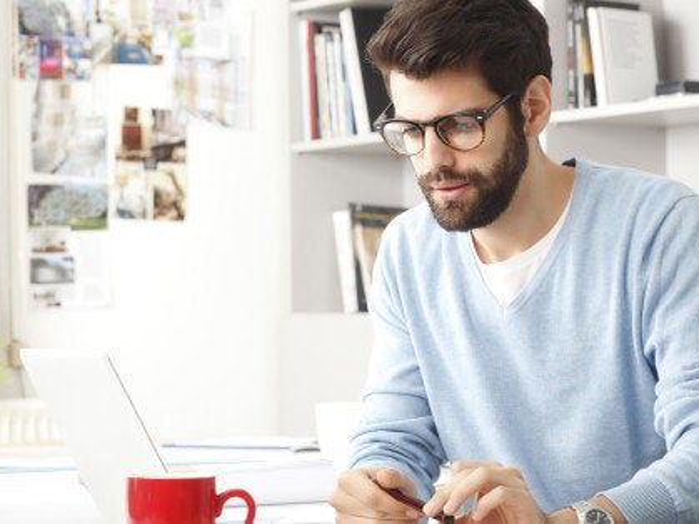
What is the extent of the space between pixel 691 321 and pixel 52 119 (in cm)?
237

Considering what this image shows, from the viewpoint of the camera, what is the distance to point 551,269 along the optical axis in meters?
1.81

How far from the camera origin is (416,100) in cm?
172

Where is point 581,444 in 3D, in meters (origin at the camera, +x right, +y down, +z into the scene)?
(0.26, 0.21, 1.78)

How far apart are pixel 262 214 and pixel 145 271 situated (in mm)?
387

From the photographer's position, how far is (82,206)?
3.77 metres

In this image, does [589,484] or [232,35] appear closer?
[589,484]

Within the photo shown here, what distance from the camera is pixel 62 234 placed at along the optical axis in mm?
3736

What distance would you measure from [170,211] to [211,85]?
1.12 feet

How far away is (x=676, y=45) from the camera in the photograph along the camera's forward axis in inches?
138

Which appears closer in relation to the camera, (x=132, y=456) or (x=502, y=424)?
(x=132, y=456)

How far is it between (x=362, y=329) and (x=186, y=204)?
0.55m

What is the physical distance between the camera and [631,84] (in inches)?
131

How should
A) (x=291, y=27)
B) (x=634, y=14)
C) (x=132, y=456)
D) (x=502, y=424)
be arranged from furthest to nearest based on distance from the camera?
(x=291, y=27)
(x=634, y=14)
(x=502, y=424)
(x=132, y=456)

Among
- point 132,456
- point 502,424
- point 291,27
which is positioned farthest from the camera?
point 291,27

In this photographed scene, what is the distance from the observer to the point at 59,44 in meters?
3.73

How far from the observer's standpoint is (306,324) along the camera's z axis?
401 cm

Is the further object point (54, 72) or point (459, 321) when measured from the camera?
point (54, 72)

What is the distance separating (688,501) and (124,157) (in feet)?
8.37

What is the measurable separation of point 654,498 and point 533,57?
0.55 metres

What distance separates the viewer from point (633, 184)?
1.80 m

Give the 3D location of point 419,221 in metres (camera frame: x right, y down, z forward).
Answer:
(0.09, -0.05, 1.98)

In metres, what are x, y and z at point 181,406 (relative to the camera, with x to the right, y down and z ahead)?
(-0.42, 0.36, 3.99)
